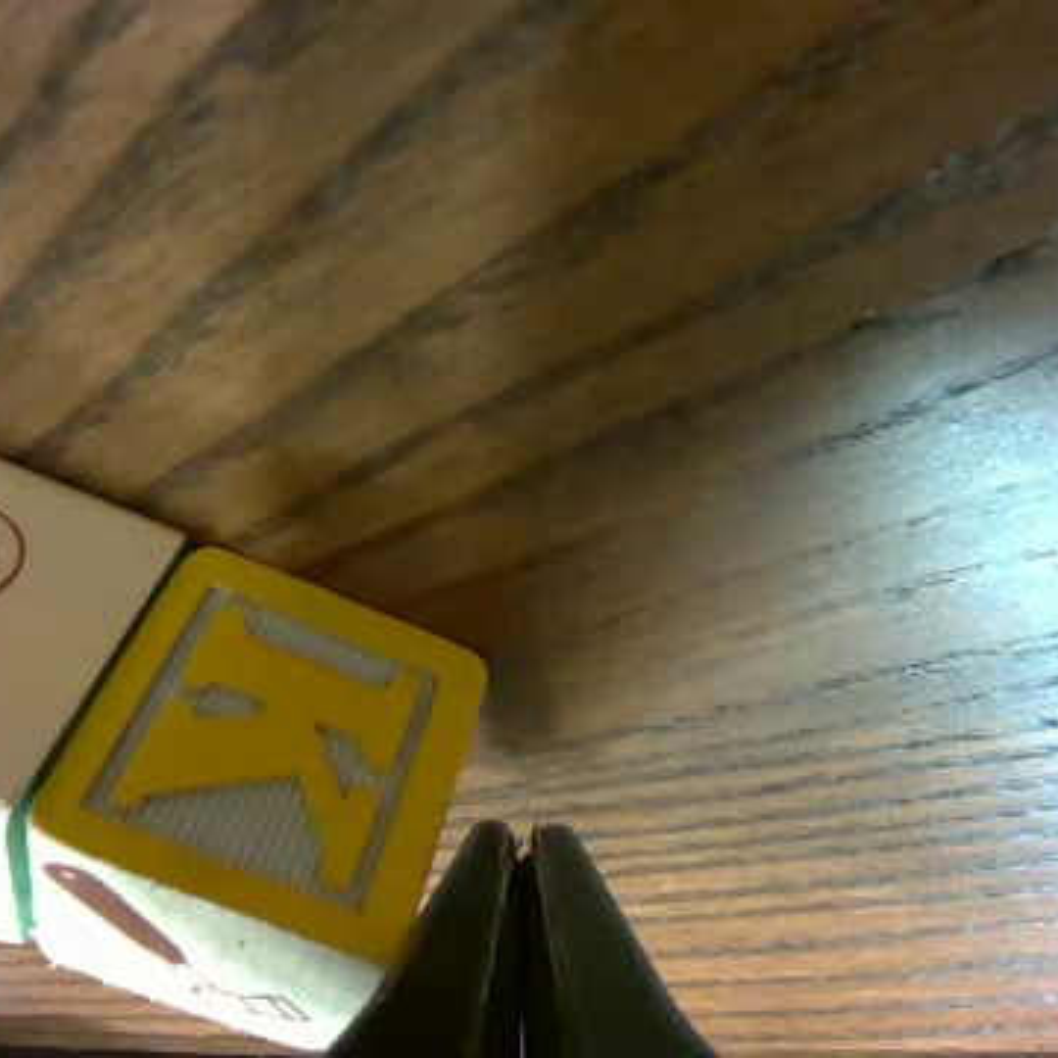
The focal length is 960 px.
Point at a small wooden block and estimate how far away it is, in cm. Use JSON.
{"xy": [242, 803], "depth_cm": 7.4}
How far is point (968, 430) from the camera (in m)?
0.063
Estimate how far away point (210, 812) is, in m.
0.073
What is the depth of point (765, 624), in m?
0.080
